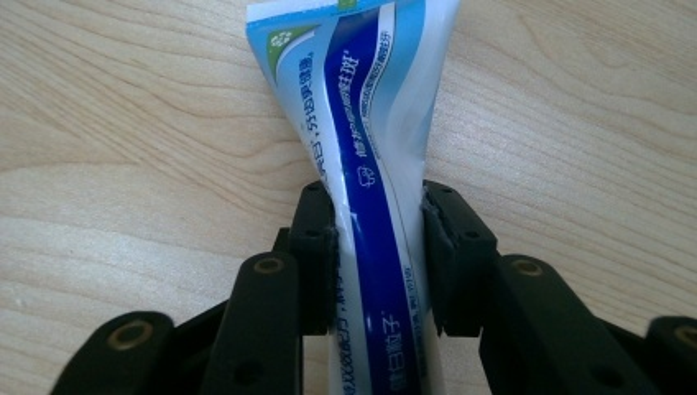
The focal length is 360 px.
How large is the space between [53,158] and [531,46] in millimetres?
161

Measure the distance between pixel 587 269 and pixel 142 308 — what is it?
5.76 inches

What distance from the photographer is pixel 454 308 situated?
0.254 ft

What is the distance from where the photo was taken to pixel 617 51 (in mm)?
121

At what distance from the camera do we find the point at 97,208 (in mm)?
114

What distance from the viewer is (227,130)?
0.12 m

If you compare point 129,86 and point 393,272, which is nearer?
point 393,272

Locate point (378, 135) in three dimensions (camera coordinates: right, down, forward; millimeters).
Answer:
(7, -14, 80)

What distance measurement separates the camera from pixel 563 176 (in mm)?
119

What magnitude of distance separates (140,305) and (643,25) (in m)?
0.19

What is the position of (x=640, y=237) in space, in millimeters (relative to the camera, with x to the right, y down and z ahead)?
(98, 14, 119)

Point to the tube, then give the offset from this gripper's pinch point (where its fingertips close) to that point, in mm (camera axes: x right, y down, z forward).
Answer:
[373, 165], offset (-3, -14, -33)

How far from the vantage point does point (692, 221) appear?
0.12m

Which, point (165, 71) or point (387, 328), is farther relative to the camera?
point (165, 71)

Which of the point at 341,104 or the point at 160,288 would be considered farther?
the point at 160,288

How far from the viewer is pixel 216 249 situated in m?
0.12

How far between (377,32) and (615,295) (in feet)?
0.38

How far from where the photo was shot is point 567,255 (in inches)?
4.66
